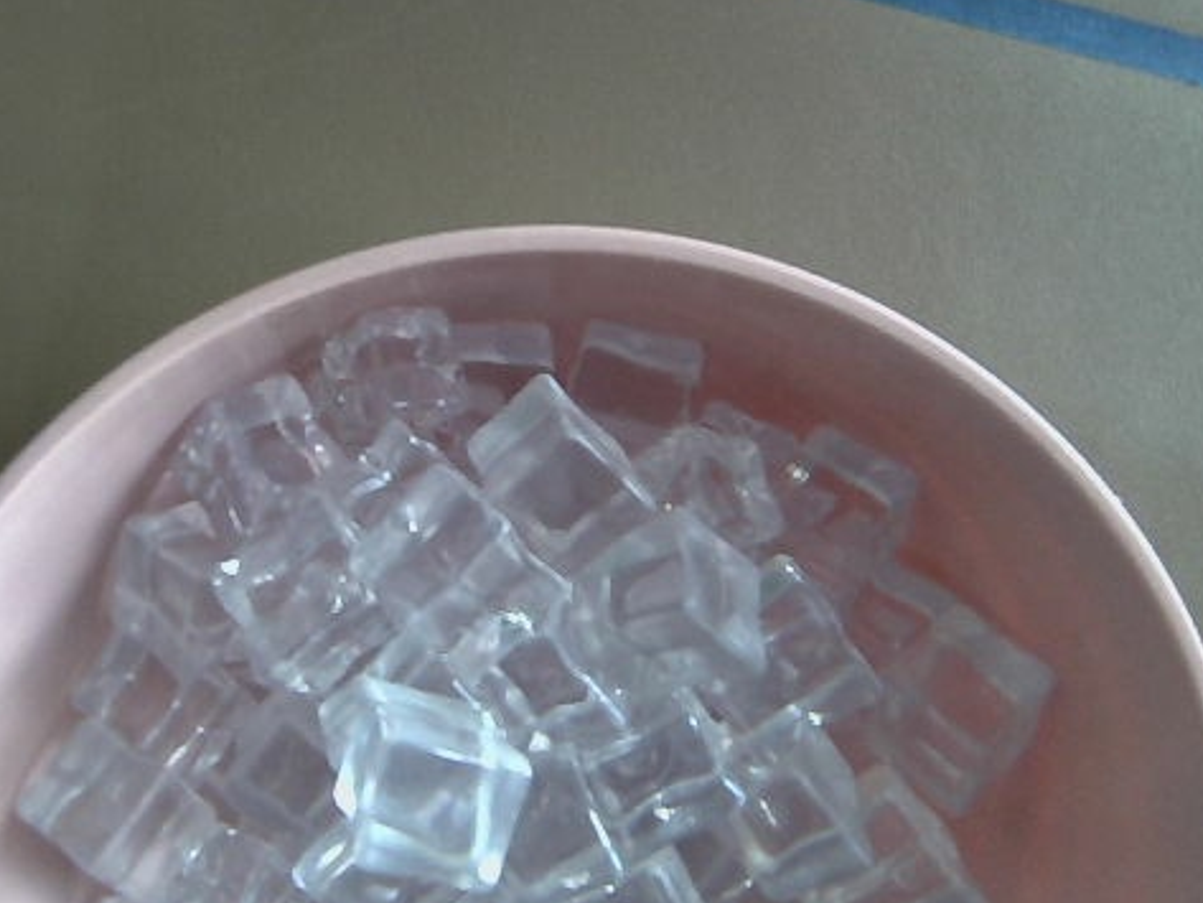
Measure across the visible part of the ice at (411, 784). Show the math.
True span ≈ 2.9 cm
Endpoints: (337, 765), (517, 813)
Apparent span = √((517 - 337)² + (813 - 765)²) = 186 px
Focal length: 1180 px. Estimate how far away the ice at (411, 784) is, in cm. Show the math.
Depth = focal length · true span / apparent span = 1180 · 2.9 / 186 = 18.4 cm
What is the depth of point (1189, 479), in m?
0.27
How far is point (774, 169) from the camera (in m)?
0.26
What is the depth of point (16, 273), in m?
0.26
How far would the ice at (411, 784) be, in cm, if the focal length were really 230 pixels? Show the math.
Depth = focal length · true span / apparent span = 230 · 2.9 / 186 = 3.6 cm
